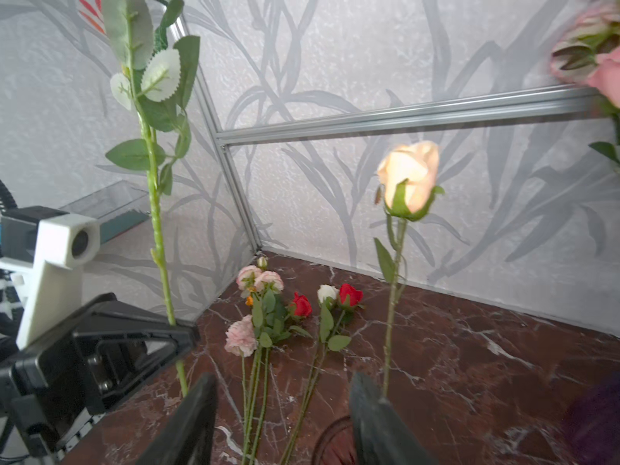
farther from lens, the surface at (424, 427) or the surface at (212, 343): surface at (212, 343)
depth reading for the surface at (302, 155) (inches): 27.4
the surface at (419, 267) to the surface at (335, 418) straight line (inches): 15.3
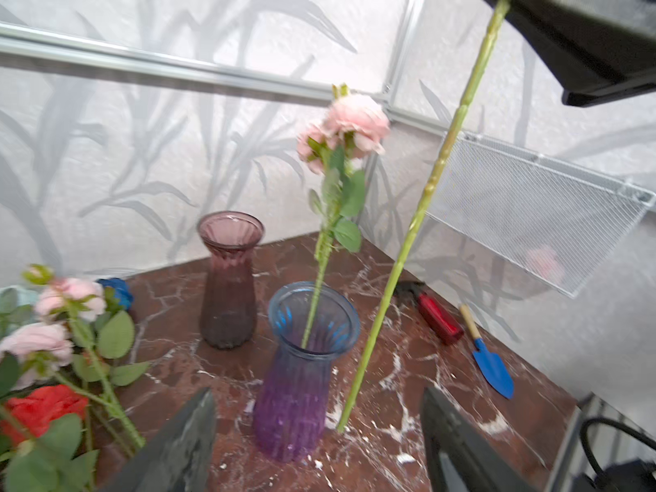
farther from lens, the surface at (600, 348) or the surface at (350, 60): surface at (350, 60)
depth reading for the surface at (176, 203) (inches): 23.8
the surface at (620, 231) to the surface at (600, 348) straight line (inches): 9.4
